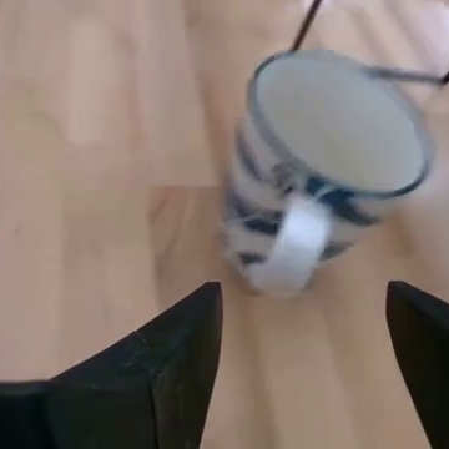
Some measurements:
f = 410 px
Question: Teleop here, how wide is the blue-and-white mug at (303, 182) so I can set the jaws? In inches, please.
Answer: Close to 2.8 in.

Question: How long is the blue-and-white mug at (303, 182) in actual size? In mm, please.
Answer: I'd say 110 mm.

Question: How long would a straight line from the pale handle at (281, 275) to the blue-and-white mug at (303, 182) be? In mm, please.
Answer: That's roughly 36 mm.

